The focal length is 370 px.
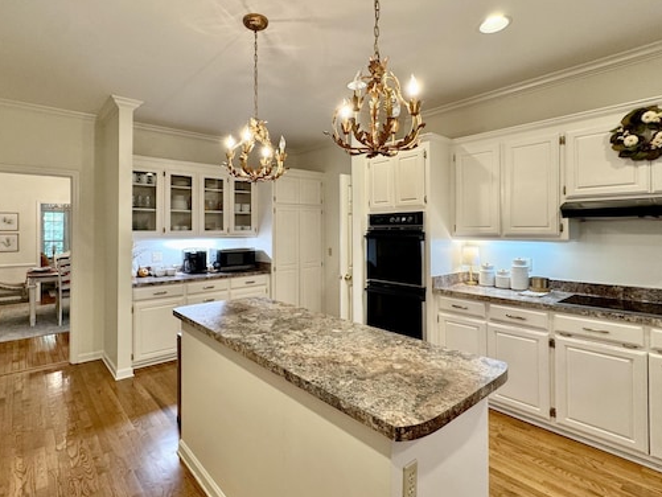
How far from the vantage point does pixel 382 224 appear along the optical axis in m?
3.57

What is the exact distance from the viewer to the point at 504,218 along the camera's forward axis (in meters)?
3.13

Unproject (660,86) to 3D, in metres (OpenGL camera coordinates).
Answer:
(2.27, 1.13, -2.62)

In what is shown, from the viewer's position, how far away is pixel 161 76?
9.36ft

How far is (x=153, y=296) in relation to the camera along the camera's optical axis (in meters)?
3.85

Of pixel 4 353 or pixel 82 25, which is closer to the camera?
pixel 82 25

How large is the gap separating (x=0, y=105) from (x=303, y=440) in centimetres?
417

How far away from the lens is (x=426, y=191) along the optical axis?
3259mm

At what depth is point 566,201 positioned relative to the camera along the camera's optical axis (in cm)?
283

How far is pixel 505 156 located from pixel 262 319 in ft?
7.80

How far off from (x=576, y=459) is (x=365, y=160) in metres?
2.84

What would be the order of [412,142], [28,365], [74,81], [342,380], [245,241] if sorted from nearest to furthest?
[342,380], [412,142], [74,81], [28,365], [245,241]

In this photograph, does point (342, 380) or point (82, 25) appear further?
point (82, 25)

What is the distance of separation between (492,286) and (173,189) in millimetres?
3553

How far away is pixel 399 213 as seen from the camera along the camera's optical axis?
11.3ft

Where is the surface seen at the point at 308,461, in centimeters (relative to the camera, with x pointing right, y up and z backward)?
(-9, -78, -141)

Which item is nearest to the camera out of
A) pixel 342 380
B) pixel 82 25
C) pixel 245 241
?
pixel 342 380

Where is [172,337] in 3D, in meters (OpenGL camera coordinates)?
(-1.76, -0.97, -4.03)

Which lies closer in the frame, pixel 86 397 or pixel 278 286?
pixel 86 397

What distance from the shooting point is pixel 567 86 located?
3.02 metres

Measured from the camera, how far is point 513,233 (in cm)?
310

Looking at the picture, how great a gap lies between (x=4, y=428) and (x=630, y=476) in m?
4.15

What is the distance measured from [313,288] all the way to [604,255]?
340 cm
